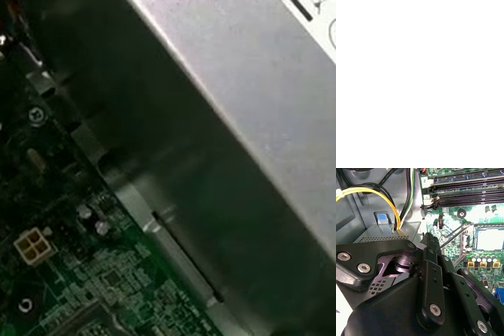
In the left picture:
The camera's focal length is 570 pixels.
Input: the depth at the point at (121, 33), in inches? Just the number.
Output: 3.9
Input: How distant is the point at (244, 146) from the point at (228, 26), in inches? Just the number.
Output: 0.7
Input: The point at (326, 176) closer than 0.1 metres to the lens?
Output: Yes
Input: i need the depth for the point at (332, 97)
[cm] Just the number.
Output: 8.2
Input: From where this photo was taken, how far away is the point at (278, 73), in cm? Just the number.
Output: 8.3
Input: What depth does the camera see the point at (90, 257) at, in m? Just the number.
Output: 0.215
